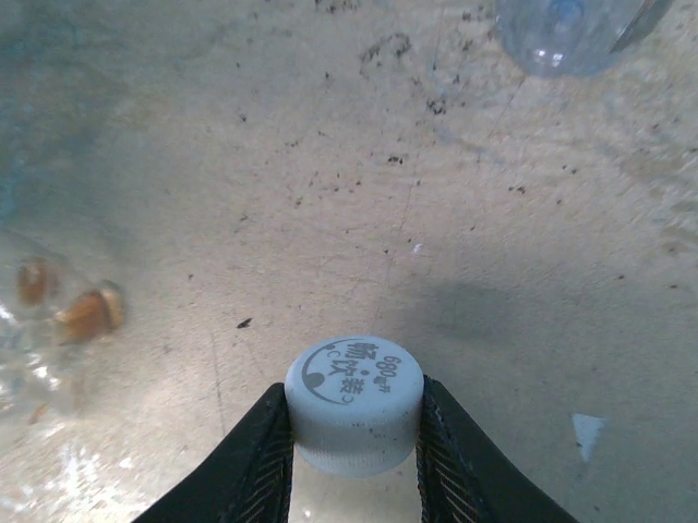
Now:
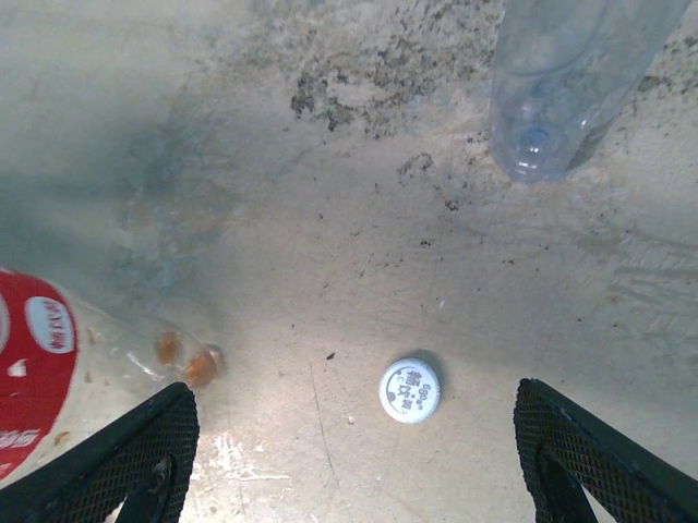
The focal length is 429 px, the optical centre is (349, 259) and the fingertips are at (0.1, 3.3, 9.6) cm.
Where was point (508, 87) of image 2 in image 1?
out of view
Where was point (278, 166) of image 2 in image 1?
[186, 46]
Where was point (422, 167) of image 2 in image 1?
[396, 52]
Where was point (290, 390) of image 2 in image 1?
[180, 374]
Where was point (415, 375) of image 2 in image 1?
[364, 347]
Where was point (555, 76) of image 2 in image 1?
out of view
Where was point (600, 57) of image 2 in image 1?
out of view
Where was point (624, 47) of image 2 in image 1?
out of view
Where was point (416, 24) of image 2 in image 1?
out of view
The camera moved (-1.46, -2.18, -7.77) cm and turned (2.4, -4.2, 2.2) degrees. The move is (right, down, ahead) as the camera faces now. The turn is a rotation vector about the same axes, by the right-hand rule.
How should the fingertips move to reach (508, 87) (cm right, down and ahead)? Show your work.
Match in image 1: out of view, so can't triangulate
Estimated depth ≈ 17.7 cm
Right of the camera = (x − centre x) × depth / focal length = (508 − 349) × 17.7 / 429 = 6.6 cm
Down from the camera = (y − centre y) × depth / focal length = (87 − 259) × 17.7 / 429 = -7.1 cm
Offset = (right, down, depth) − fingertips = (6.6, -7.1, 17.7) − (0.1, 3.3, 9.6) = (6.5, -10.4, 8.1) cm
Between the fingers? no
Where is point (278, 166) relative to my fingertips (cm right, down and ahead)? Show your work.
Match in image 1: (186, 46)
Lens distortion: small
Corrected for the turn = (186, 46) rotated by (-2.4, 4.2, -2.2) degrees = (216, 78)
Shift in y = 78 − 166 = -88 px
Pixels from centre = 78 − 259 = -181 px
Depth = (focal length × move down − pixels from centre × move ahead) / shift = (429 × (-2.18) − (-181) × (-7.77)) / (-88) = (-935.22 − 1406.37) / (-88) = -2341.59 / (-88) = 26.6 cm
Right of the camera = (x − centre x) × depth / focal length = (278 − 349) × 26.6 / 429 = -4.4 cm
Down from the camera = (y − centre y) × depth / focal length = (166 − 259) × 26.6 / 429 = -5.8 cm
Offset = (right, down, depth) − fingertips = (-4.4, -5.8, 26.6) − (0.1, 3.3, 9.6) = (-4.5, -9.1, 17.0) cm
Between the fingers? no
